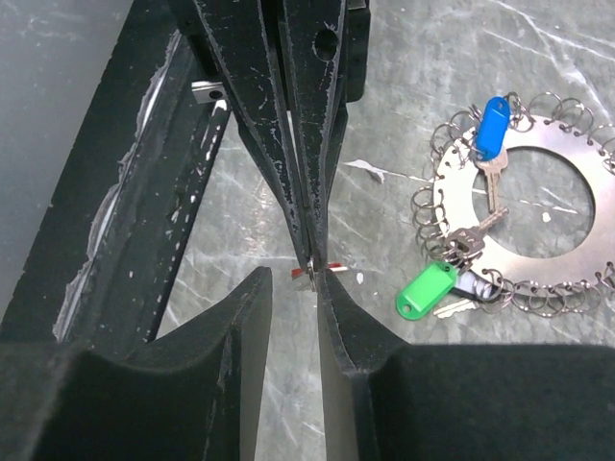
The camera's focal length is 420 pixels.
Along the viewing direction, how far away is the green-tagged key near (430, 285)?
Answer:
29.0 cm
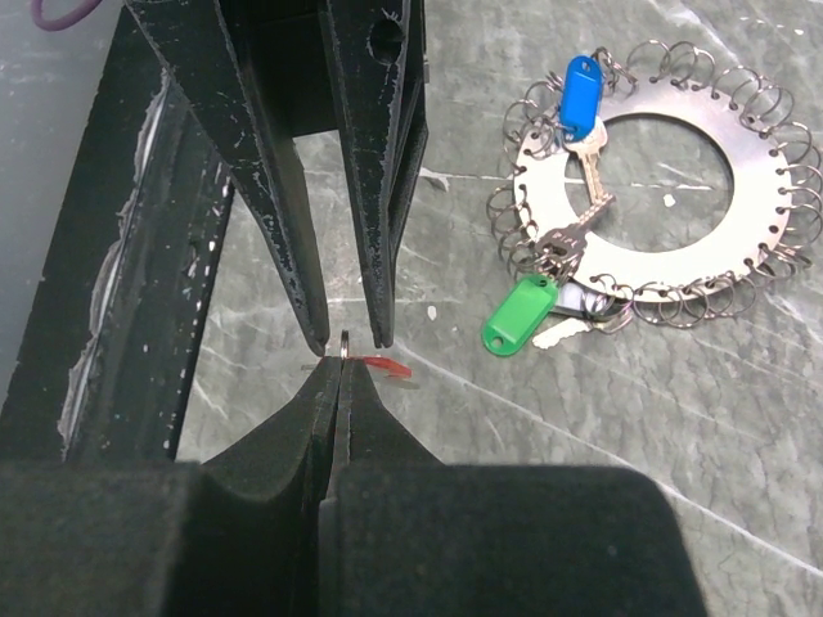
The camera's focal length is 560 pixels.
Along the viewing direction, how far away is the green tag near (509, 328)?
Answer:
29.5 cm
